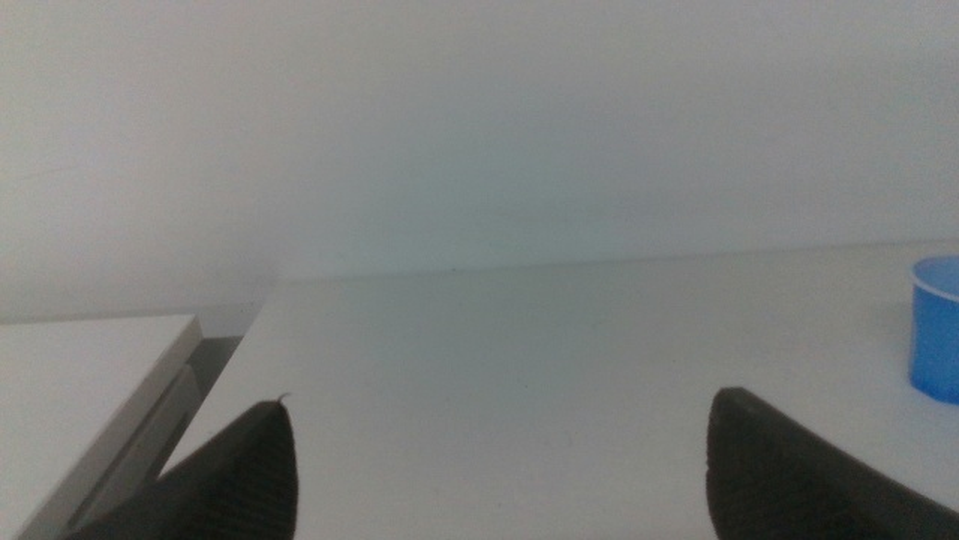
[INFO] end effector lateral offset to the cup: 275mm to the right
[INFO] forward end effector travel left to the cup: 262mm
